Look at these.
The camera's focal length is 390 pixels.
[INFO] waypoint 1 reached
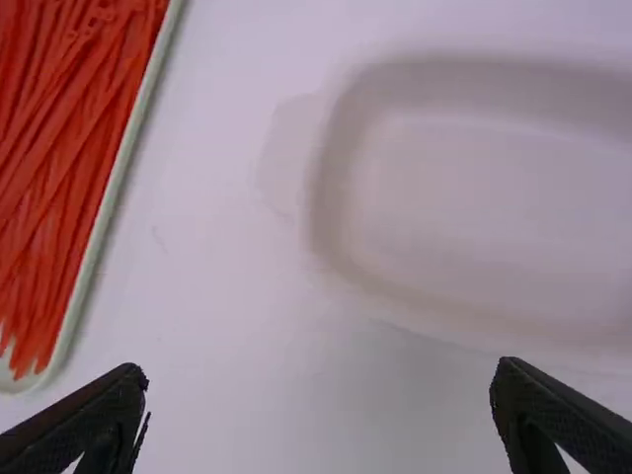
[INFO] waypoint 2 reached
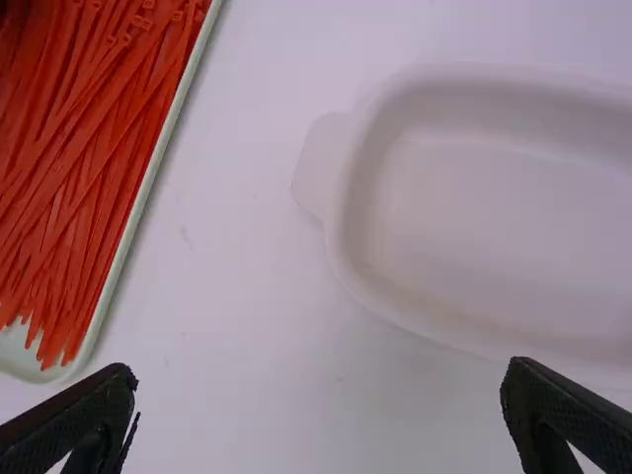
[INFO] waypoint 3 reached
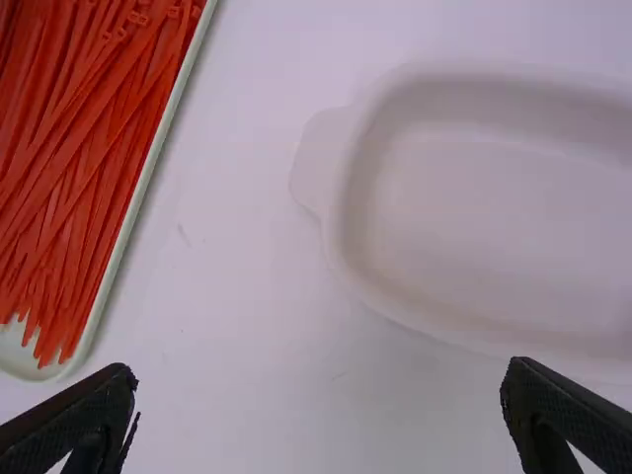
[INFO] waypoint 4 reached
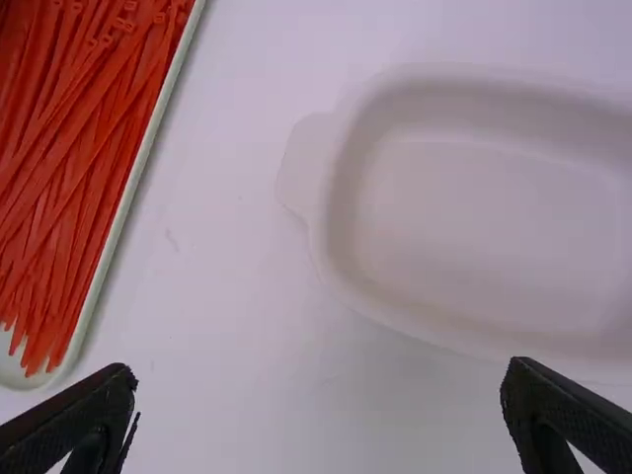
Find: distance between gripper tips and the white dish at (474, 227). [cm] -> roughly 17.0 centimetres
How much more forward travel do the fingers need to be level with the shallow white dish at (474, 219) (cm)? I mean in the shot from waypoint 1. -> roughly 12.8 centimetres
